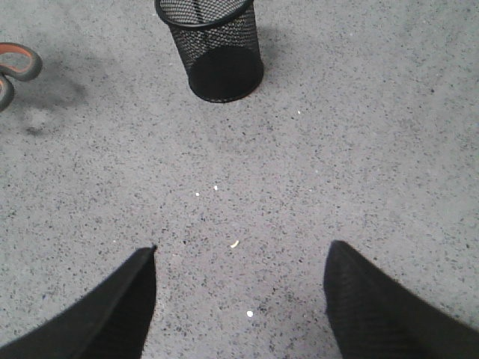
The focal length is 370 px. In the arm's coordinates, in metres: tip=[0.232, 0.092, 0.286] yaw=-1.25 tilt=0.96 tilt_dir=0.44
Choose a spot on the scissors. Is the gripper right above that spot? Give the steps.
Scissors: at (25, 74)
Spot straight below the gripper: (287, 350)
Error right in the picture: about -0.230 m
Error up in the picture: about 0.254 m
Picture right, in the arm's axes = (cos(yaw), sin(yaw)) = (cos(-1.25), sin(-1.25)) = (0.315, -0.949)
Picture up, in the arm's axes = (-sin(yaw), cos(yaw)) = (0.949, 0.315)
Move = error right * picture right + error up * picture up = -0.230 * (0.315, -0.949) + 0.254 * (0.949, 0.315) = (0.169, 0.298) m
New position = tip + move = (0.232, 0.092) + (0.169, 0.298) = (0.401, 0.390) m
Length of the move = sqrt(0.169^2 + 0.298^2) = 0.343 m
Lined up (within 0.02 m)? 0.343 >= 0.02, so no
